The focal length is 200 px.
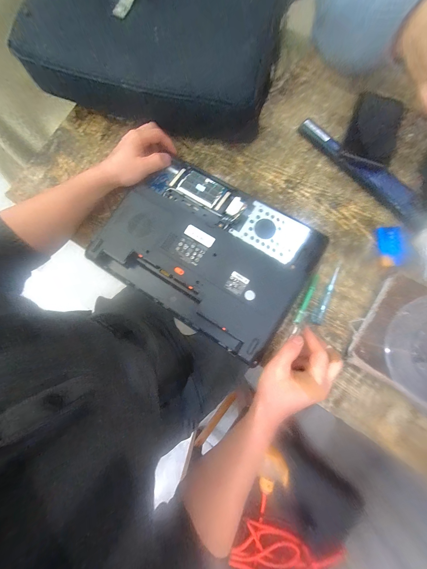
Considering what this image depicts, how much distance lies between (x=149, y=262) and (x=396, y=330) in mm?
392

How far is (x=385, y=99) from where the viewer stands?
0.38m

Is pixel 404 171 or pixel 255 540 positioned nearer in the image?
pixel 404 171

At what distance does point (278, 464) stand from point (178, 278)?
0.56m

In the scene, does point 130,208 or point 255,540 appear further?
point 255,540

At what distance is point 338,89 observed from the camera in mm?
388

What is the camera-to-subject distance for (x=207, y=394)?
469 millimetres

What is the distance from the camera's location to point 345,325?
322 millimetres

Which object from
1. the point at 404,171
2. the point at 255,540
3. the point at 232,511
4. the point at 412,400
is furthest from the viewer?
the point at 255,540

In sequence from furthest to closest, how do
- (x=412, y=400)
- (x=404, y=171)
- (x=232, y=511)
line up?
(x=404, y=171) → (x=412, y=400) → (x=232, y=511)

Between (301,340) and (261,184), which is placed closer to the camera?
(301,340)

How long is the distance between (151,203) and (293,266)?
25.1cm

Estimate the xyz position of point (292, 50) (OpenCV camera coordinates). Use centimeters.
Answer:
(16.1, -47.7, 41.1)

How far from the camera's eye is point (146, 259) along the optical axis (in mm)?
330

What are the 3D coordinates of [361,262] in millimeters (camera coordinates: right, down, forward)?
(246, -36, 336)

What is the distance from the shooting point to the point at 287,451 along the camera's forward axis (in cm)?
56.9

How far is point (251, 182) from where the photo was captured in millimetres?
372

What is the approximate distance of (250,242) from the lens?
32.9 centimetres

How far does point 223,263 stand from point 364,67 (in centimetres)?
45.8

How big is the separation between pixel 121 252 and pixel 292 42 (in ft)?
1.80

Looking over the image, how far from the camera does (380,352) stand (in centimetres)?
29.7

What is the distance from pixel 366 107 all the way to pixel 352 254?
29.2 centimetres

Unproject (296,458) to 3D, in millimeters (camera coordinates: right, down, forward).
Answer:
(228, 480, 557)
